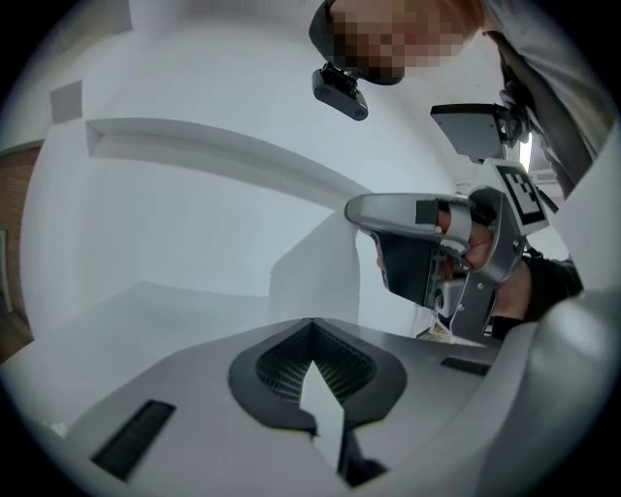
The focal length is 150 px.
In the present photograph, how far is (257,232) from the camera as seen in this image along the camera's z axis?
0.731 metres

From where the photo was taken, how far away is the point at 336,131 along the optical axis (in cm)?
75.6

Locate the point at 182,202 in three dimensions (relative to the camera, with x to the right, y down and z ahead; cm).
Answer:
(-61.0, -22.1, 54.9)

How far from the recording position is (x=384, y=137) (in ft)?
3.268

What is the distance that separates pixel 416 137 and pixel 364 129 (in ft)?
3.917

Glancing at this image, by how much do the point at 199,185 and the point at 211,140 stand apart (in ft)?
0.785

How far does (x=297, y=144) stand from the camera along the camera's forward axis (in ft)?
2.114

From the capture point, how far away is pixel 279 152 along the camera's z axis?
0.649m

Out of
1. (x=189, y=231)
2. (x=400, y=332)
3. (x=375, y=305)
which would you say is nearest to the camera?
(x=189, y=231)

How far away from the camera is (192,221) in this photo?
22.76 inches

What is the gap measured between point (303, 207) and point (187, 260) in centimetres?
67.7

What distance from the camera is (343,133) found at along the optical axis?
781mm

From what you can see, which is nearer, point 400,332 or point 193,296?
point 193,296

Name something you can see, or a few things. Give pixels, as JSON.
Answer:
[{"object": "hanging sheet", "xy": [321, 261]}]

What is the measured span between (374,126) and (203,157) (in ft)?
4.068

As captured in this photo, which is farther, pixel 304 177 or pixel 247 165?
pixel 304 177

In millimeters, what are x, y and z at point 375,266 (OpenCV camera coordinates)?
(538, 150, 1168)

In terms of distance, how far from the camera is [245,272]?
70.6cm
